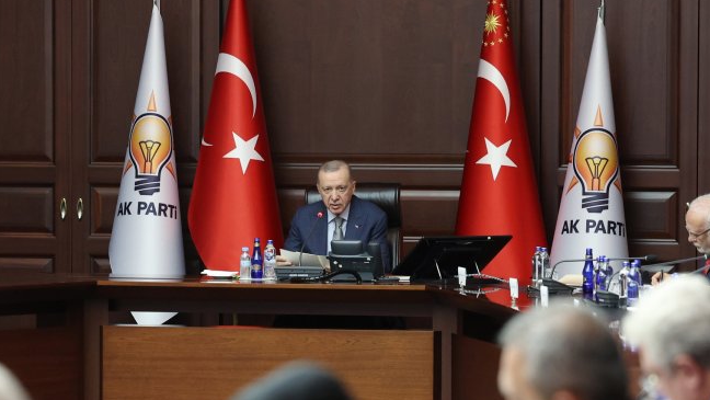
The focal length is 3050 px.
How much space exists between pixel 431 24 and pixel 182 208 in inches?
67.2

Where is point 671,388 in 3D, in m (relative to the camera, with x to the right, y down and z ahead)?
(0.52, 0.31, 5.01)

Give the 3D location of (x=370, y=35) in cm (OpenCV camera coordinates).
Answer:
(9, -91, 1682)

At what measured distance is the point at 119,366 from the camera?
547 inches

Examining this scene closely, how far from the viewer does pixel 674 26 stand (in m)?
16.2

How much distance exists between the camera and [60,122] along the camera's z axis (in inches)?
678

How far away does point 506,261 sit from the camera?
52.1 feet

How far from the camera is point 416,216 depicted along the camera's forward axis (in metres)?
16.8

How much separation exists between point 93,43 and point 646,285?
5037mm

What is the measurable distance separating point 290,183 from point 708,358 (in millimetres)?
12005

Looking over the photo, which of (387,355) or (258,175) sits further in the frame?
(258,175)

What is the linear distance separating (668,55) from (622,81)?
0.93 ft

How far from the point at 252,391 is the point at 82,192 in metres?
13.7

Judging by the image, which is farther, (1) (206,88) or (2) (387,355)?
(1) (206,88)

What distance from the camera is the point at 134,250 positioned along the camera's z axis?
15.9m

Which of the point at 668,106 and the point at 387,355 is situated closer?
the point at 387,355

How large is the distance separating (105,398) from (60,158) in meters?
3.47

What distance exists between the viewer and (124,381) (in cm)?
1389

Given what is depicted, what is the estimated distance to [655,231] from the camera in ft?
53.2

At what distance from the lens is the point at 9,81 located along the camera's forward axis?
1733cm

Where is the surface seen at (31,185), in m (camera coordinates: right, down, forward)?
(-1.84, -0.08, 17.29)
